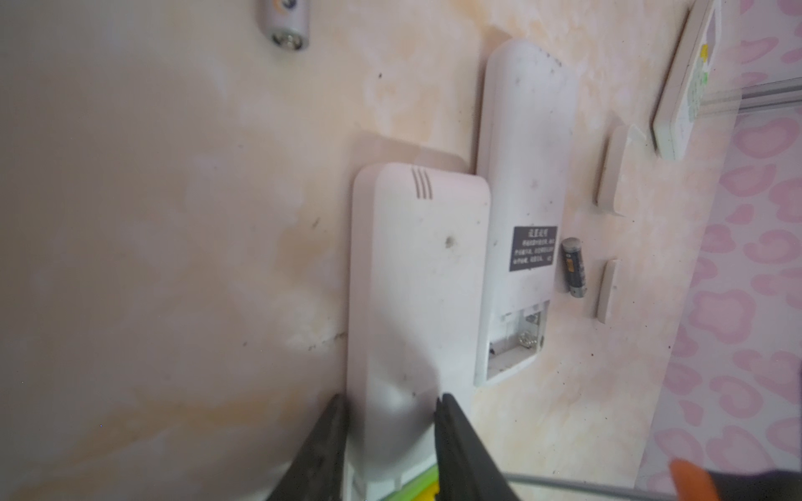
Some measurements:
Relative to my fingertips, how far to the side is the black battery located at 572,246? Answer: right 4.5 in
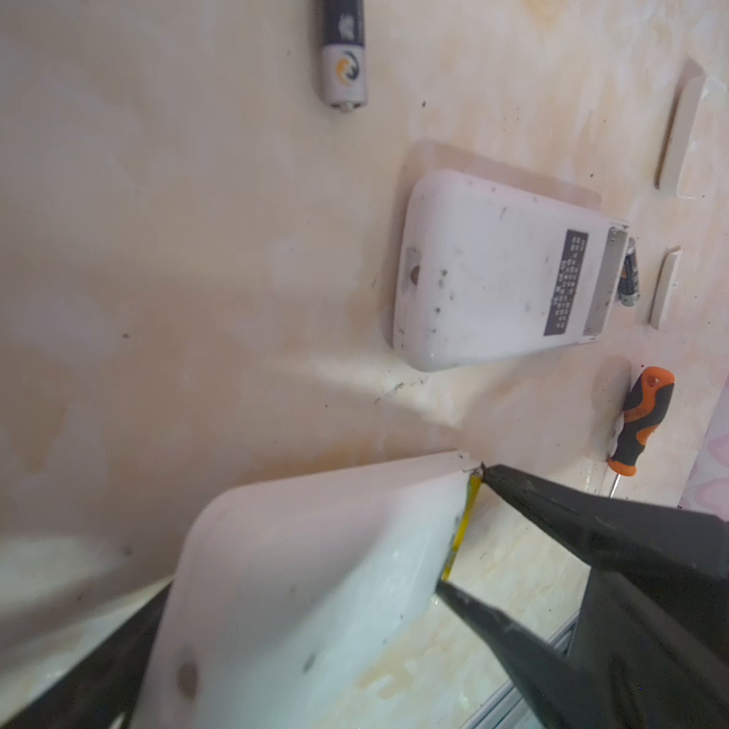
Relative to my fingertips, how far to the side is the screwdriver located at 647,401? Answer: right 7.2 in
